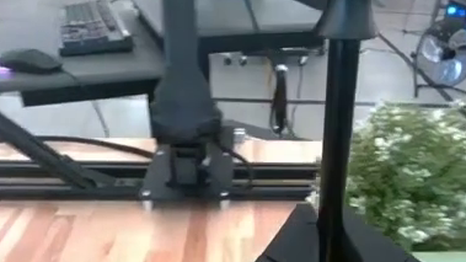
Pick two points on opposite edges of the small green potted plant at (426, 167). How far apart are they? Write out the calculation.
Physical size ~ 12.5 cm
Opposite edges: (426, 111), (426, 250)
Apparent size = 250 - 111 = 139 px
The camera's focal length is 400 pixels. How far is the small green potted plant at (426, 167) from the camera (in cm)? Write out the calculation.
Depth = focal length * physical size / apparent size = 400 * 12.5 / 139 = 36.0 cm
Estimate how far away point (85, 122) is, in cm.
80.2
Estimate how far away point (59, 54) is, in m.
0.84
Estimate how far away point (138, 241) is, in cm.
49.7
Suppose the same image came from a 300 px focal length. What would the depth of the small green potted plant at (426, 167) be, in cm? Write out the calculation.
Depth = focal length * physical size / apparent size = 300 * 12.5 / 139 = 27.0 cm
